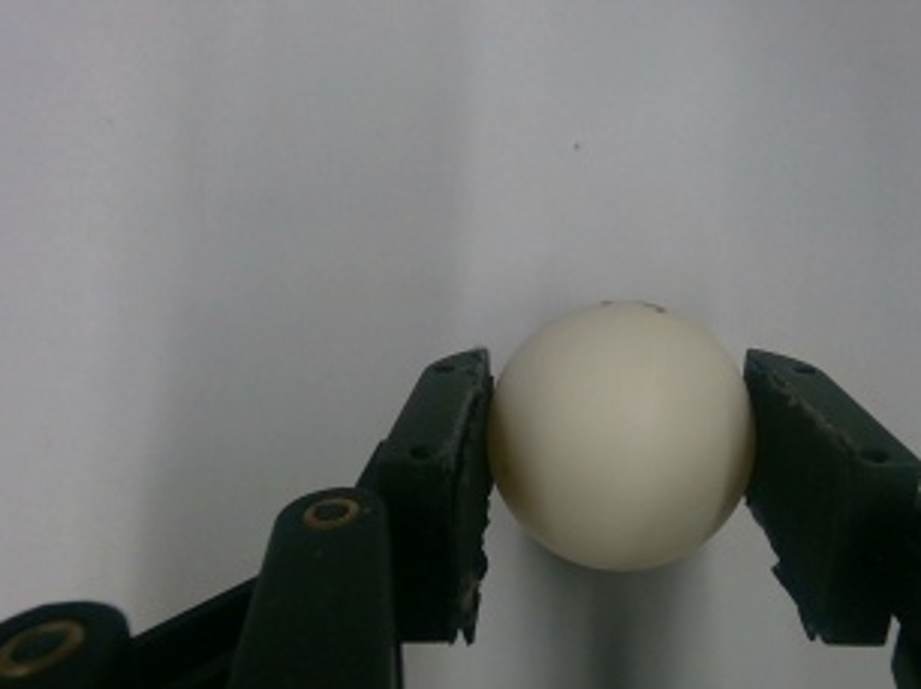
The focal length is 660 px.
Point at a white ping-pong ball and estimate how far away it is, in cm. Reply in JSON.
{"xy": [618, 410], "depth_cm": 7.3}
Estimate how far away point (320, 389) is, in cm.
13.4
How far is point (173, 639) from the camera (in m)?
0.060
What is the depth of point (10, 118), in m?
0.145
